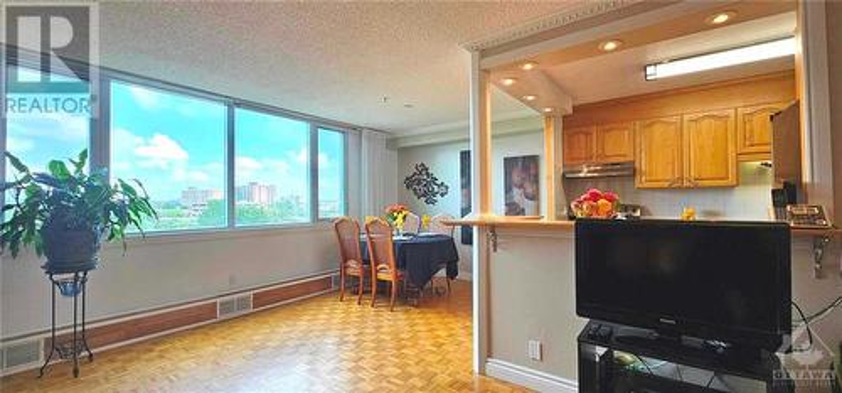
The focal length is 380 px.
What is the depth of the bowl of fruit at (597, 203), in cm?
224.0
